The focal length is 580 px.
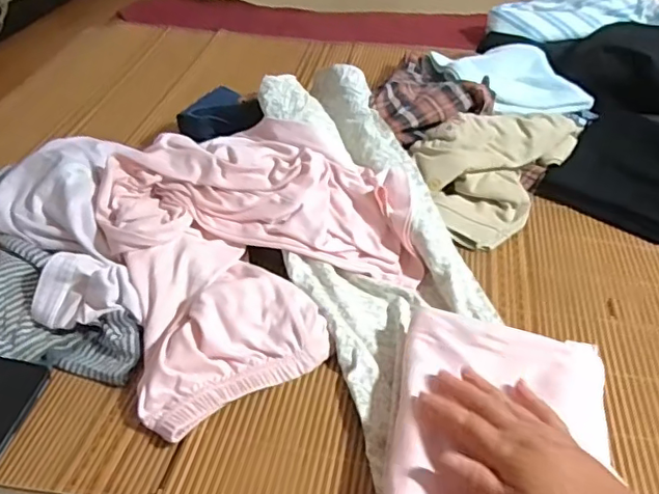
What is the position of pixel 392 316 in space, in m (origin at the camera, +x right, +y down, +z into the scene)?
(0.067, 0.073, 0.619)

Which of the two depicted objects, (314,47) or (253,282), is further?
(314,47)

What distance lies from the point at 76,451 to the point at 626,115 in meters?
0.846

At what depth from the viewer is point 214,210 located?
68.6 cm

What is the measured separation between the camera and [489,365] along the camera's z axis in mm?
521

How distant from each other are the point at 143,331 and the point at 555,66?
80.8cm

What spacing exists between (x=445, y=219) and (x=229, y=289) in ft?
0.927

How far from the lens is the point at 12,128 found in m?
0.892

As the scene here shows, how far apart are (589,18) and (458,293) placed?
0.740 metres

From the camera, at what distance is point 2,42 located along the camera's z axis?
2117mm

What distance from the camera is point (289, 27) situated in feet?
3.921

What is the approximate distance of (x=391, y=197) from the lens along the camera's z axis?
69.5 cm

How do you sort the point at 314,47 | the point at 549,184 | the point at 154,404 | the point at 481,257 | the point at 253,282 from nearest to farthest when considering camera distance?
1. the point at 154,404
2. the point at 253,282
3. the point at 481,257
4. the point at 549,184
5. the point at 314,47

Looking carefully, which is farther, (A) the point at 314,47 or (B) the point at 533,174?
(A) the point at 314,47

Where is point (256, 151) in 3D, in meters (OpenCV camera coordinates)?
(-0.090, -0.119, 0.717)

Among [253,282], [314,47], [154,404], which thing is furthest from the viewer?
[314,47]

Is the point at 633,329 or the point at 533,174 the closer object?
the point at 633,329

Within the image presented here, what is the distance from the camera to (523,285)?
661 mm

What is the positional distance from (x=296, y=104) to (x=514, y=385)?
0.441 metres

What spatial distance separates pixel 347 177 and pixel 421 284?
0.521ft

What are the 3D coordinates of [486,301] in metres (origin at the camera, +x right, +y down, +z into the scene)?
(0.168, 0.058, 0.630)

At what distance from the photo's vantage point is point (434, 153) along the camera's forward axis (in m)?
0.754

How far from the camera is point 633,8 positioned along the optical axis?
3.500 ft
